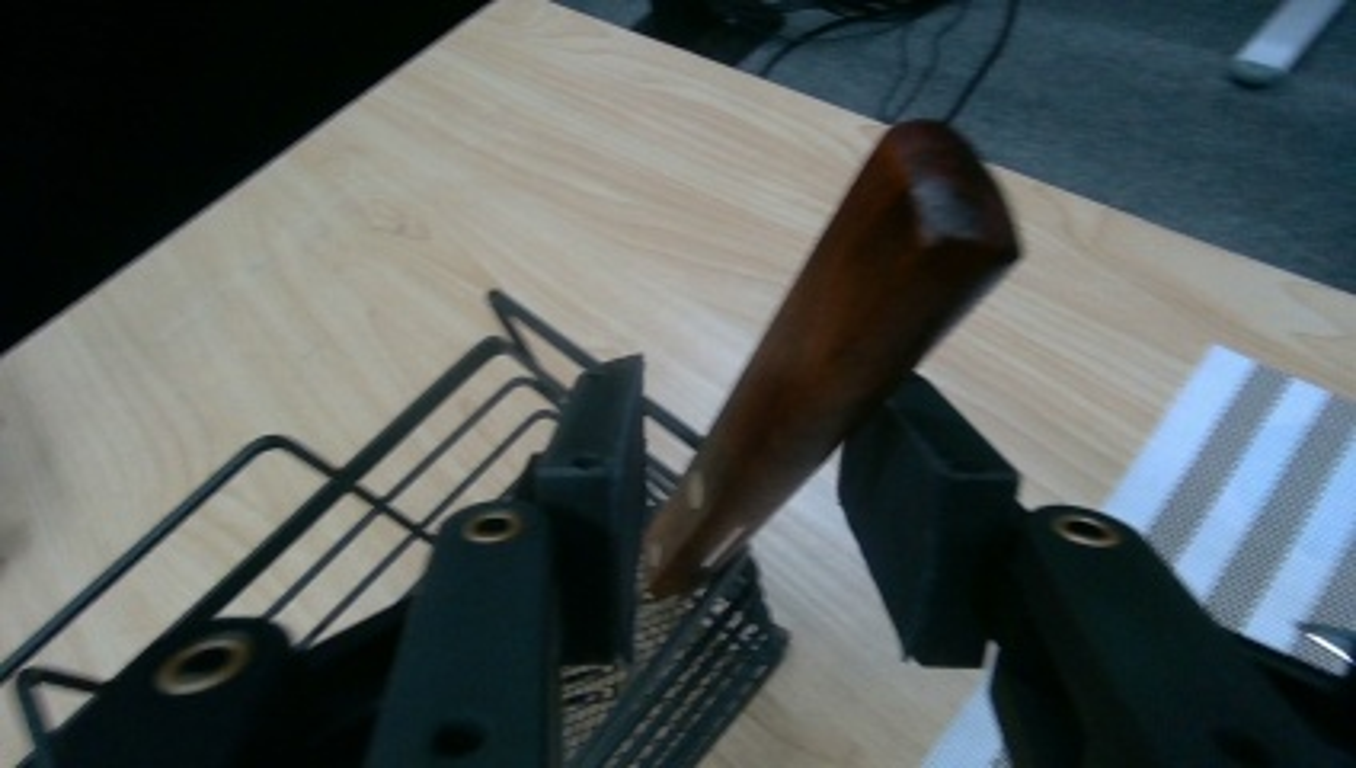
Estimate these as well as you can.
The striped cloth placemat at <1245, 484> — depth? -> That's 9.2in.
